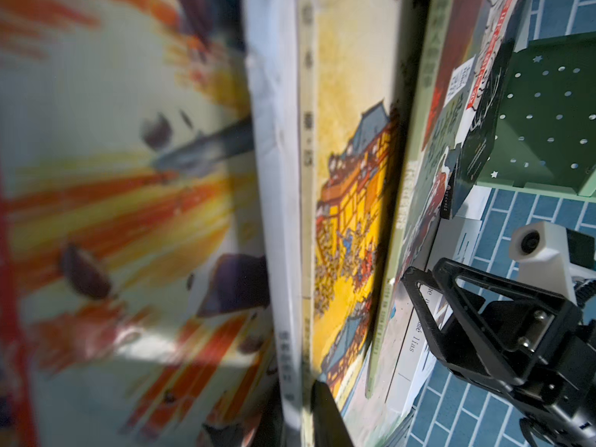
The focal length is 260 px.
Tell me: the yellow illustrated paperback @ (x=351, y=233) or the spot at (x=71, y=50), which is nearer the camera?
The spot at (x=71, y=50).
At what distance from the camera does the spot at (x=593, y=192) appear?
About 0.290 m.
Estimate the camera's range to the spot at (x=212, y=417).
About 0.068 m.
